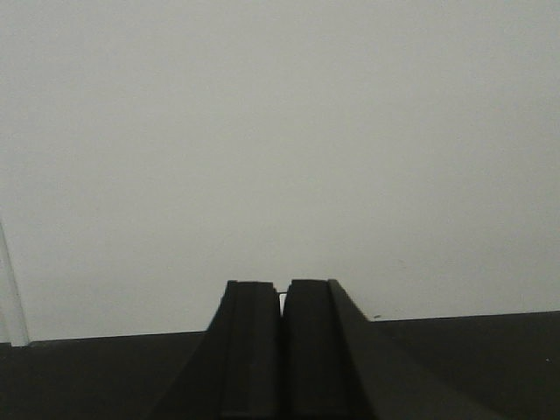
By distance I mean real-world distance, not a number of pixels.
Checking: how far is the point at (x=205, y=297) from the point at (x=391, y=166)?
about 0.395 m
Is the point at (x=391, y=166) at a shallower depth than the point at (x=358, y=324)? (Y/N)
N
How far back from the lens is the point at (x=522, y=329)?
about 0.731 m
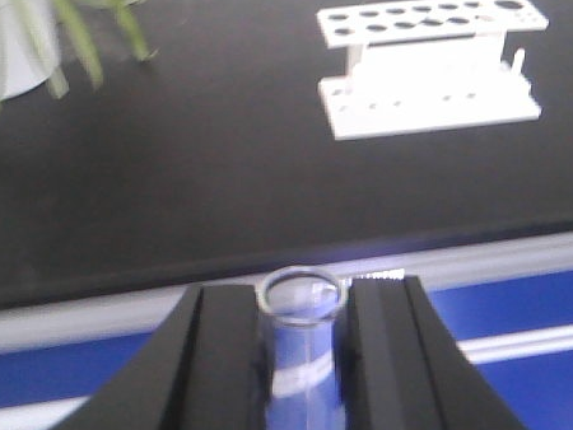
Checking: how far is the point at (x=355, y=145) from the point at (x=360, y=256)?
about 0.137 m
Is the point at (x=360, y=256) at a shallower depth than the point at (x=355, y=145)? (Y/N)
Y
How far back from the lens is the point at (x=567, y=5)?
about 0.826 m
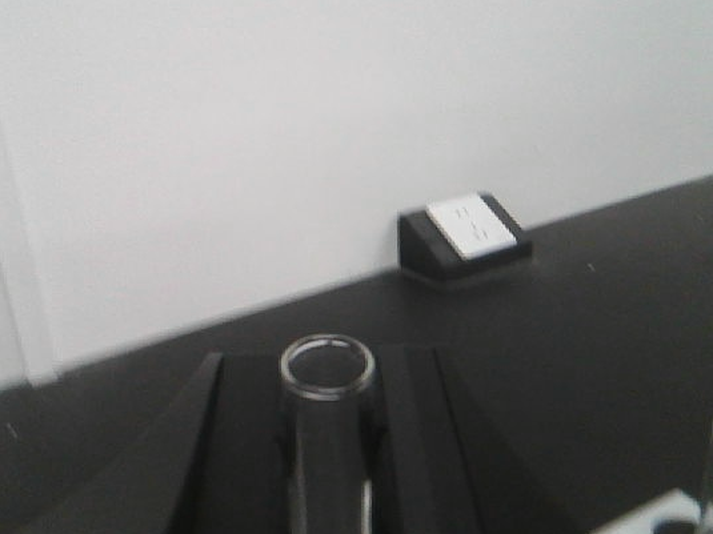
Checking: how far is the point at (x=680, y=454) from the point at (x=528, y=0)?
about 0.600 m
Is the point at (x=389, y=269) at a shallower depth than the point at (x=680, y=454)? (Y/N)
N
How far back from the lens is the point at (x=528, y=0)?
about 0.846 m
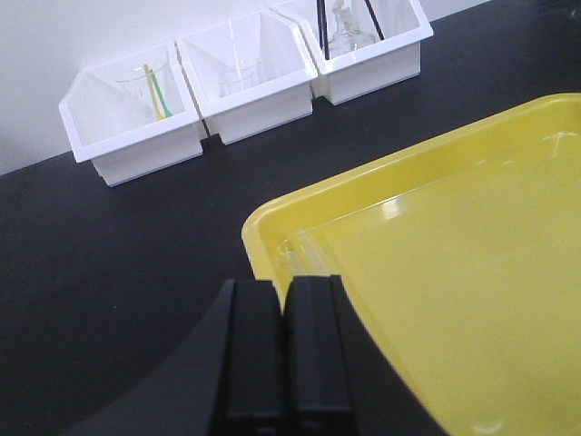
Checking: how far is the point at (x=53, y=154) from the point at (x=261, y=237)?
about 0.546 m
Is the point at (x=511, y=207) at a shallower depth than the point at (x=103, y=189)? (Y/N)
Y
How far back from the lens is the point at (x=66, y=329)?
about 0.377 m
